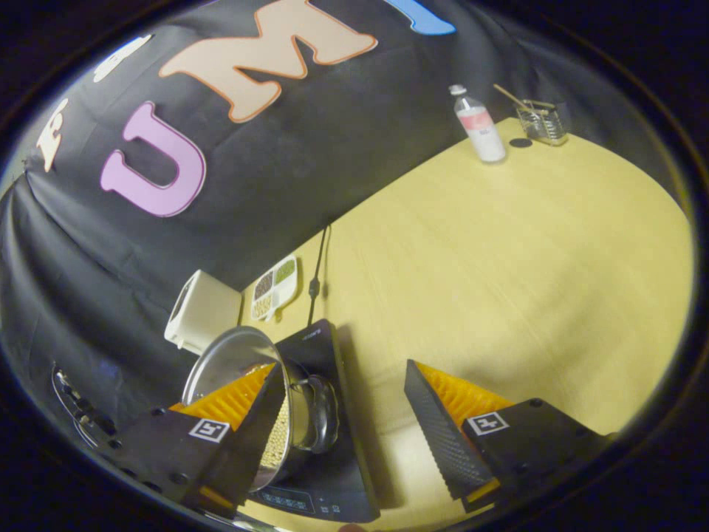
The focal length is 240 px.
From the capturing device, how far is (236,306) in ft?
1.931

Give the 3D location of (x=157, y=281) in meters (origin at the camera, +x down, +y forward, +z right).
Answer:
(0.053, 0.554, -0.619)

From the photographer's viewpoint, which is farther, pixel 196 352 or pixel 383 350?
pixel 196 352

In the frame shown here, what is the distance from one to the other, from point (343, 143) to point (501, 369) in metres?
0.521

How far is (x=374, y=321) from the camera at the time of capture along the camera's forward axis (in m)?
0.329

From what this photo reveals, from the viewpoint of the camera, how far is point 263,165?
43.5 centimetres

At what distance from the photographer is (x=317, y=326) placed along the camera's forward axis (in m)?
0.311

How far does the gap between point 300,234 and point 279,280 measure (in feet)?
0.474

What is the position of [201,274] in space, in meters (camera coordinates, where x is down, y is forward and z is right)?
(0.024, 0.539, -0.407)

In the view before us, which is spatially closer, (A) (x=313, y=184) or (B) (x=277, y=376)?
(B) (x=277, y=376)

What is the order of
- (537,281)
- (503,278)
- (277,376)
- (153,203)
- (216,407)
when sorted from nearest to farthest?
(216,407) < (277,376) < (537,281) < (503,278) < (153,203)

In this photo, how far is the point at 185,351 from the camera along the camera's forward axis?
560 millimetres

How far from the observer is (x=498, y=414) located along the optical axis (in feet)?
0.209

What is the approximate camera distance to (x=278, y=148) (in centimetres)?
41.8

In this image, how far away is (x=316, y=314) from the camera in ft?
1.339

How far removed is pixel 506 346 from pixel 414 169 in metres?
0.495
